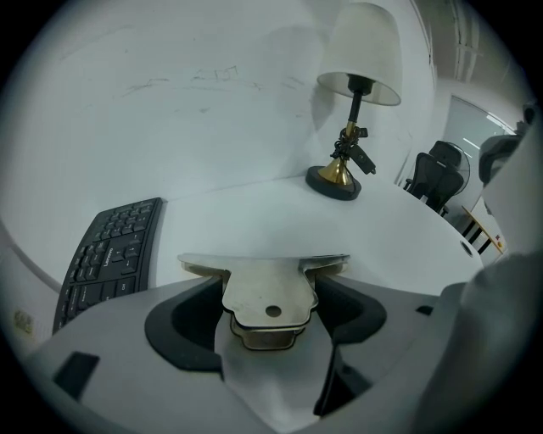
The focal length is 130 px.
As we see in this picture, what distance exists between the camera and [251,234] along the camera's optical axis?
6.40 inches

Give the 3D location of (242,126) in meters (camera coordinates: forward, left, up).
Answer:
(0.193, 0.051, 0.153)

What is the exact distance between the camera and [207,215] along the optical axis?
7.10 inches

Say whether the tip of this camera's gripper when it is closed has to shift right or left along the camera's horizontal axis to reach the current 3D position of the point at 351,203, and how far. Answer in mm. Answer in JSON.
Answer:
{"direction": "right", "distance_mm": 161}

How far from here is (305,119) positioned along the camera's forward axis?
236mm

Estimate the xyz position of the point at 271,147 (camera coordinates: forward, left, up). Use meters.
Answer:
(0.244, 0.000, 0.140)

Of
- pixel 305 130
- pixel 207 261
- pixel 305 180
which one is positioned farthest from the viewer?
pixel 305 180

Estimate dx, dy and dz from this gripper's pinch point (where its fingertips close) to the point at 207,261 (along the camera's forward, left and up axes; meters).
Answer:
(0.001, 0.069, 0.009)

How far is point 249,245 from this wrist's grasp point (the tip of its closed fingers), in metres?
0.06

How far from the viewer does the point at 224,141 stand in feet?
0.64

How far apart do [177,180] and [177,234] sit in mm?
105

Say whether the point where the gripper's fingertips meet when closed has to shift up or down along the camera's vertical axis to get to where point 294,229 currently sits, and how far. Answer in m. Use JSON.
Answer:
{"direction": "up", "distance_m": 0.033}

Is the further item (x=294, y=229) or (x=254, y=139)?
(x=254, y=139)

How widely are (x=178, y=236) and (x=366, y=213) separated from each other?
0.33m

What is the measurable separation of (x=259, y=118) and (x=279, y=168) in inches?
4.60

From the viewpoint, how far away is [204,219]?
17.4cm

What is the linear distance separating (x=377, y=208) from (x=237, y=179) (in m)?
0.32

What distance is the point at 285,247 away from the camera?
0.498 ft

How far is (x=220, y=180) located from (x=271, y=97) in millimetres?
181

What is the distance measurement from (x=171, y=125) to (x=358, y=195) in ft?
1.30

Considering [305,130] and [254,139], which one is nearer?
[254,139]

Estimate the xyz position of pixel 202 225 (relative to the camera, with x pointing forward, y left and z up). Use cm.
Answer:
(16.5, 9.7, -1.4)

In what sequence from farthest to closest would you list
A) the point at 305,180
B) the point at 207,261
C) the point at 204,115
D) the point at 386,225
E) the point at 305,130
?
the point at 305,180 > the point at 305,130 > the point at 386,225 > the point at 204,115 > the point at 207,261

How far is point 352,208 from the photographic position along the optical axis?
9.12 inches

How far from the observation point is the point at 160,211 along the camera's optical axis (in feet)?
0.57

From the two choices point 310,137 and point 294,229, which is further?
point 310,137

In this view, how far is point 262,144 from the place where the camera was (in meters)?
0.23
